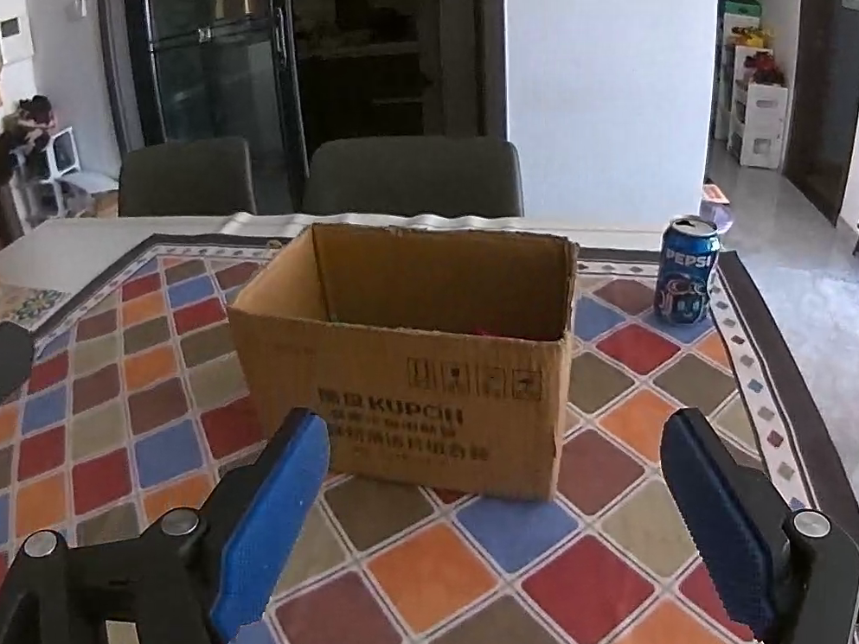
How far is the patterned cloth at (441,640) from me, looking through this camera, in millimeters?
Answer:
271 millimeters
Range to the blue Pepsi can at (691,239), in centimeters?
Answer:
51.4 centimeters
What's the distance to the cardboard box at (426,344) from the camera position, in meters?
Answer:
0.307 meters
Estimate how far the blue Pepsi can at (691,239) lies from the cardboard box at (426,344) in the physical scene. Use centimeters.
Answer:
32.4 centimeters
